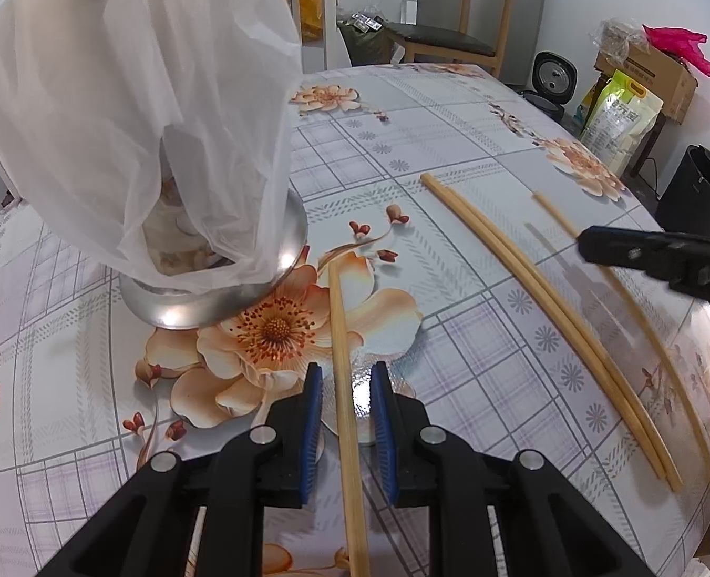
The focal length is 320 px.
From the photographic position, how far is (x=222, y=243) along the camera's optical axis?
107mm

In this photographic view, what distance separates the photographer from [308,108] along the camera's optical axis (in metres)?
0.27

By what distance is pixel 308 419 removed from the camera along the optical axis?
85mm

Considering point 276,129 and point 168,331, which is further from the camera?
point 168,331

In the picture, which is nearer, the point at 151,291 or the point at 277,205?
the point at 277,205

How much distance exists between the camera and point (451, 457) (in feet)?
0.22

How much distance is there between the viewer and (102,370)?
0.12 m

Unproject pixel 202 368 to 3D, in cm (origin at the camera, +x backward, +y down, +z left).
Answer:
(-12.8, 3.5, 6.7)

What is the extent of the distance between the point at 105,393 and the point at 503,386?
0.611 feet

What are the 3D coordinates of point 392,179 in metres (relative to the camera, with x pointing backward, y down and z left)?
(-0.204, -0.072, -0.025)

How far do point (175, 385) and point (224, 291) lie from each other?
49mm

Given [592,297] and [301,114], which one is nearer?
[592,297]

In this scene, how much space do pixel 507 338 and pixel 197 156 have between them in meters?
0.14

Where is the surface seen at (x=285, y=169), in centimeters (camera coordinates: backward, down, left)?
(-9.9, -3.9, 2.2)

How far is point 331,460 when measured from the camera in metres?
0.11

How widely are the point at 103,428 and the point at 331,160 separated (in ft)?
0.71

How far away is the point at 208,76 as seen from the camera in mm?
64

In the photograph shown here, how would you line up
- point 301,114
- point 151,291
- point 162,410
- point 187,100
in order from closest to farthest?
point 187,100, point 162,410, point 151,291, point 301,114

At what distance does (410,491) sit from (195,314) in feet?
0.39

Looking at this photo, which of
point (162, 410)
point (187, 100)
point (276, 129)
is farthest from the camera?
point (162, 410)

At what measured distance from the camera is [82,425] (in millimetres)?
105

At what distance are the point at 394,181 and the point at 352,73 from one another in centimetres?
23.1

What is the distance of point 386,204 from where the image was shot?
0.19m
